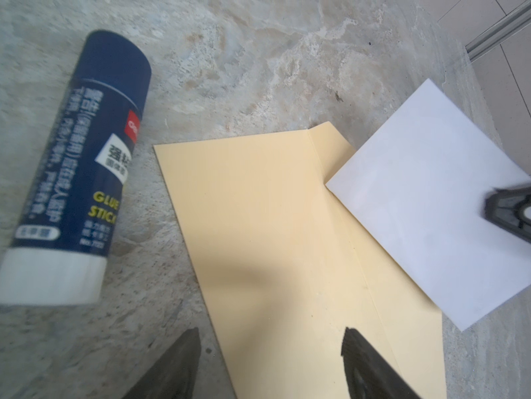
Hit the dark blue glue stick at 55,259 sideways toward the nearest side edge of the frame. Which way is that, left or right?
left

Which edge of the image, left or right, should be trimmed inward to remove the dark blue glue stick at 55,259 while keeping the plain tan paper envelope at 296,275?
left

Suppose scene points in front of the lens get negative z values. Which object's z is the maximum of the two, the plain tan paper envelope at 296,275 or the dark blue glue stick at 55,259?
the dark blue glue stick

